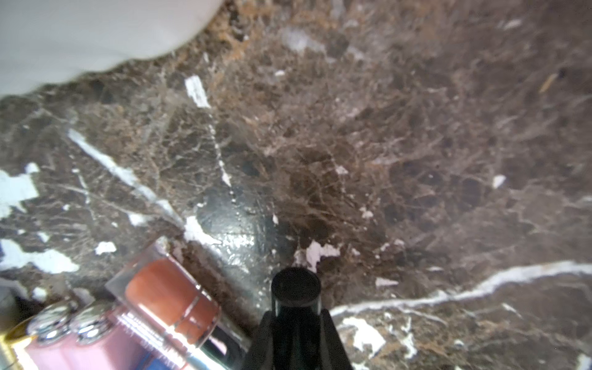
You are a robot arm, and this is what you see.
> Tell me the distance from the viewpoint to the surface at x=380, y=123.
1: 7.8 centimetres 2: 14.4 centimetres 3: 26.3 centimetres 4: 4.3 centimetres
1
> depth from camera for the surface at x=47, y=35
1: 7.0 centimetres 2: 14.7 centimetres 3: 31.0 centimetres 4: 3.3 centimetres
1
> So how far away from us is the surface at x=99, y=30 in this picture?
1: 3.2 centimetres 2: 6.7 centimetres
2
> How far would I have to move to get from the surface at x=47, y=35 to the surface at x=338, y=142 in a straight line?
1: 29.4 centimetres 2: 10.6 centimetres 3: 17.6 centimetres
2
